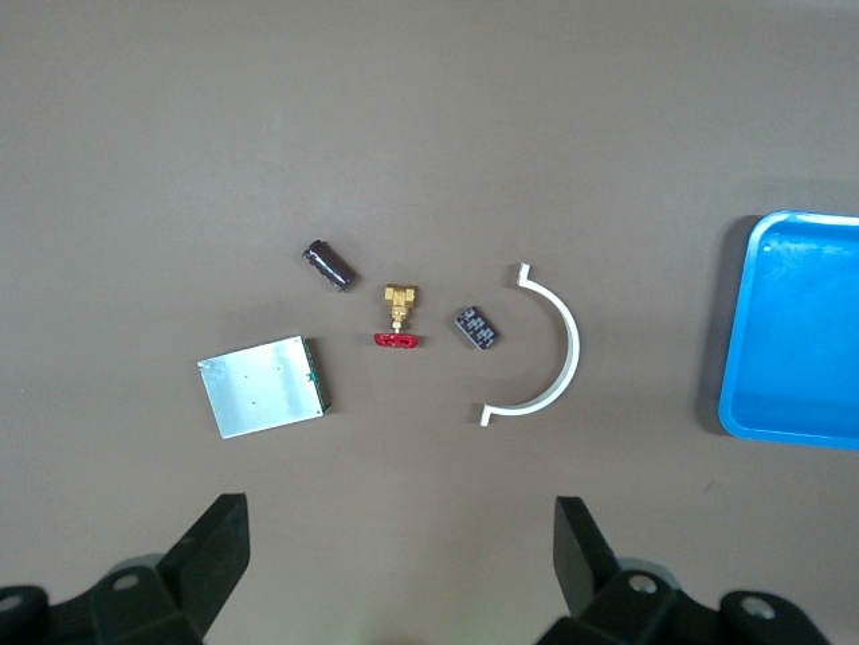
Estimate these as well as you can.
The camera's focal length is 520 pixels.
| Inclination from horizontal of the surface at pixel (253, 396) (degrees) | 1 deg |
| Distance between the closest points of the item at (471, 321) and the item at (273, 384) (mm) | 174 mm |
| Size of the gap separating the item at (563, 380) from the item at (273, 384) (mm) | 183 mm |
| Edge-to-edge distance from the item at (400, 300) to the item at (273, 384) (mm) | 100 mm |
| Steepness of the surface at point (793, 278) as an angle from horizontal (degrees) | 1 deg |
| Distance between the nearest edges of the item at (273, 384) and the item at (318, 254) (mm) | 71 mm |
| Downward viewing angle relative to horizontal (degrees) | 82 deg |
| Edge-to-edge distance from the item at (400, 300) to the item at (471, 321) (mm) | 53 mm |
